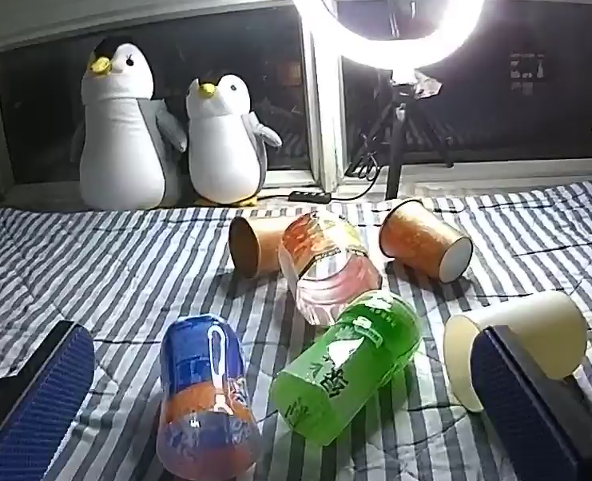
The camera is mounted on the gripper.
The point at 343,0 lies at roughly 69.6 cm from the camera.
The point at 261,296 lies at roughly 52.4 cm from the camera.
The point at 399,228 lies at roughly 52.3 cm from the camera.
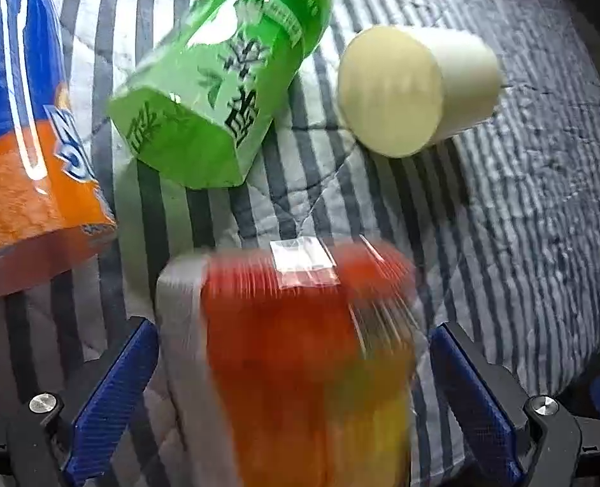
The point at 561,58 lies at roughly 44.7 cm from the camera.
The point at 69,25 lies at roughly 15.7 cm from the camera.
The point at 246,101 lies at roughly 13.3 cm from the camera.
